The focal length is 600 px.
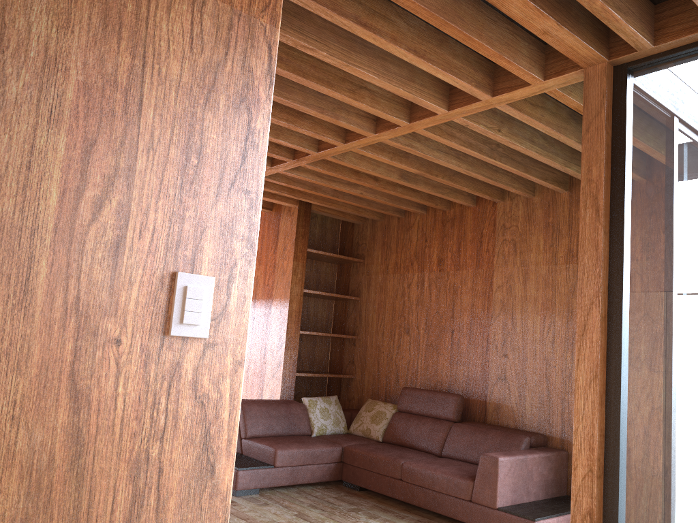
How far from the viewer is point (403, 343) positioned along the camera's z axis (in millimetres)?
5423

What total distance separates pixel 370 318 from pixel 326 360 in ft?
2.40

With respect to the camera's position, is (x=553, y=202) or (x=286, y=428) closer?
(x=553, y=202)

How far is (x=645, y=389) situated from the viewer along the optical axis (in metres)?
2.25

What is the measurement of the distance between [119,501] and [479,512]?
117 inches

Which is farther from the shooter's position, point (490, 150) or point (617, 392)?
point (490, 150)

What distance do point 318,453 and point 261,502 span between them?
640mm

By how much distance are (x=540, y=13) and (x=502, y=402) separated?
3100mm

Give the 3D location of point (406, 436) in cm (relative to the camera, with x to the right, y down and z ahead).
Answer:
(37, 134, 473)

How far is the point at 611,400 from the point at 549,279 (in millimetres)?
2177

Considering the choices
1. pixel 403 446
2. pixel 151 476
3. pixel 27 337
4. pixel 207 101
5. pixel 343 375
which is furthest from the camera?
pixel 343 375

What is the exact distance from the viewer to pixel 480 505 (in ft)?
12.0

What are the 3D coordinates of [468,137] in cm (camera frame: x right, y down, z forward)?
(67, -77, 367)

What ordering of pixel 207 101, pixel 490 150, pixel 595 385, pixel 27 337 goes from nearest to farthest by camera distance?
1. pixel 27 337
2. pixel 207 101
3. pixel 595 385
4. pixel 490 150

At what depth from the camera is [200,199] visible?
1.23 m

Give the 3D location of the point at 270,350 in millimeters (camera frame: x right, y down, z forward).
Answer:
(-802, 779, 5509)

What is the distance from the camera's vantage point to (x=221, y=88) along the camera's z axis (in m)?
1.28

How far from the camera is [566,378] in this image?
4.19m

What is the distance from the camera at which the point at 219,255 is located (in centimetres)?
126

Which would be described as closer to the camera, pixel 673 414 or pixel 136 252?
pixel 136 252

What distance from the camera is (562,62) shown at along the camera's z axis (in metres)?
2.64

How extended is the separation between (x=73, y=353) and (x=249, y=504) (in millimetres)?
3142

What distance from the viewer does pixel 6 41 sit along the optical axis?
1015mm
